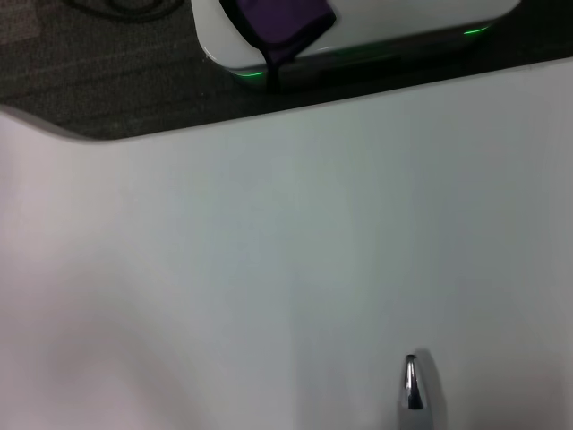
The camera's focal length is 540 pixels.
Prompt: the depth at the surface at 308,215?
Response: 189 mm

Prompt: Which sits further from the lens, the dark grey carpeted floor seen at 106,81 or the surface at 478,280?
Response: the dark grey carpeted floor seen at 106,81

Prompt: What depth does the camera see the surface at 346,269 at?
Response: 190 mm

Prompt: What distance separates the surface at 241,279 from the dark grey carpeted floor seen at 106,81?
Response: 908 mm

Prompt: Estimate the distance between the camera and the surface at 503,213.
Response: 181 mm

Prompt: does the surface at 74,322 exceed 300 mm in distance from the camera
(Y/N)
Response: N

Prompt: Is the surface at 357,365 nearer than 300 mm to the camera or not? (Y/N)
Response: Y

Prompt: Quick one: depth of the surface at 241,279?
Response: 195 mm

